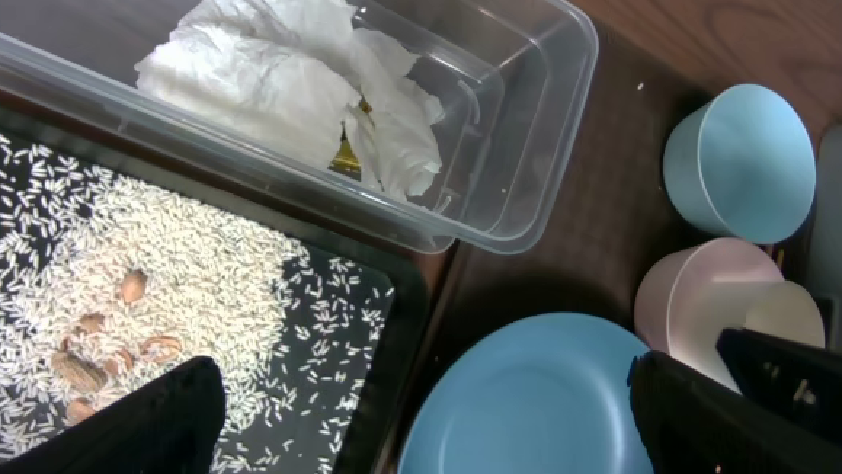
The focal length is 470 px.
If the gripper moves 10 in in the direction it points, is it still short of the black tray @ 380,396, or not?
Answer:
No
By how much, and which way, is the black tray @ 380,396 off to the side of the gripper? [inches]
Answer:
Left 1.0 in
